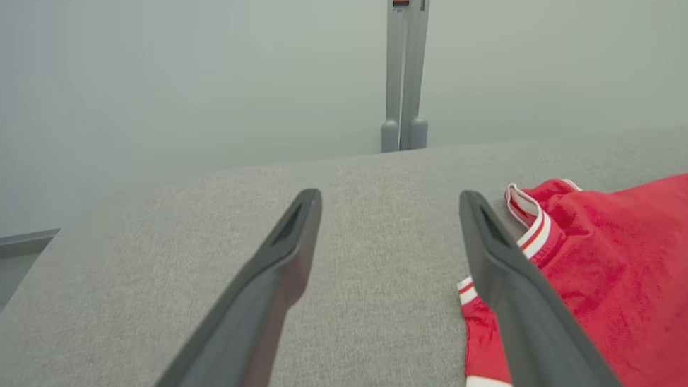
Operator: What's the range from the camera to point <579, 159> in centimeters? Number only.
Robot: 42.0
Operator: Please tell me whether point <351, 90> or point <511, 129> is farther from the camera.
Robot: point <511, 129>
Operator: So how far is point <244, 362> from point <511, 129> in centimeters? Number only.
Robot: 89.9
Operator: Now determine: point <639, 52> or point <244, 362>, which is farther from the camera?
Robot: point <639, 52>
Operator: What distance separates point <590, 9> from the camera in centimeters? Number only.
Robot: 64.8
